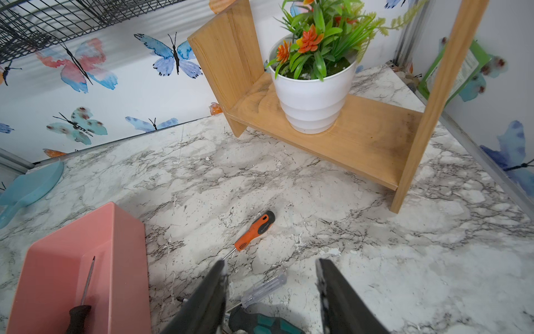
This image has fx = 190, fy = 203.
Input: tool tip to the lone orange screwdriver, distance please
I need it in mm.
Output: The fingertips are 232 millimetres from the lone orange screwdriver.
